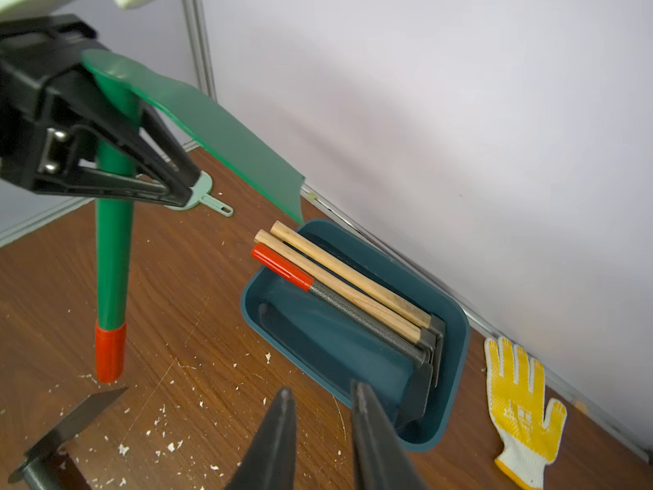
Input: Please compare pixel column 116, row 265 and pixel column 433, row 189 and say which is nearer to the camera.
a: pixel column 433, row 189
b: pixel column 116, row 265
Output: b
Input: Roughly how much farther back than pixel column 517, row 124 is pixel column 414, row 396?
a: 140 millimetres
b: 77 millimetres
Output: b
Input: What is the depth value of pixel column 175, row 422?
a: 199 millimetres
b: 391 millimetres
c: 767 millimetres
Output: b
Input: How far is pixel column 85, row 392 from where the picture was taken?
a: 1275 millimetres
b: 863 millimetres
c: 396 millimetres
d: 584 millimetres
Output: c
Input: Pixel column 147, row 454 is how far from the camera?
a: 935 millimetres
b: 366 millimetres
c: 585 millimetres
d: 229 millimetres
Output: b
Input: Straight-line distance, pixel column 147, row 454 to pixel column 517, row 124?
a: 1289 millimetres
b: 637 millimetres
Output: b
